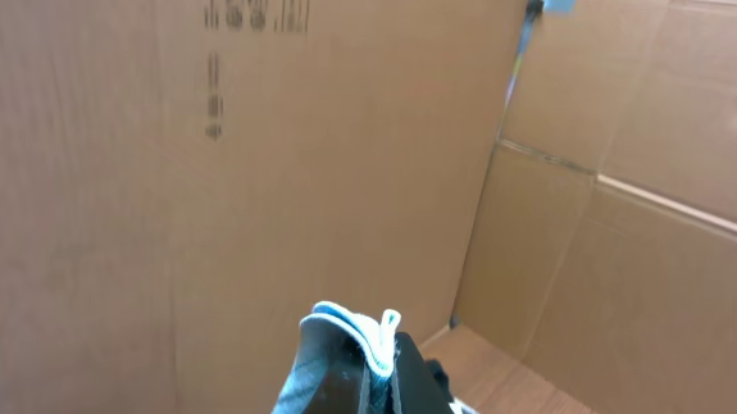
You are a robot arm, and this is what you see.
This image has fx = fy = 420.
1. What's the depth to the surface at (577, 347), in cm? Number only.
82.1
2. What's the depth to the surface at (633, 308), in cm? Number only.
72.7
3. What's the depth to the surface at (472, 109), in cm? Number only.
71.5
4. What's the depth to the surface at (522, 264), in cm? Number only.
86.4
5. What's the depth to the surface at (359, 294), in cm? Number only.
69.4
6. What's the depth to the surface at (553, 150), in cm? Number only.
76.0
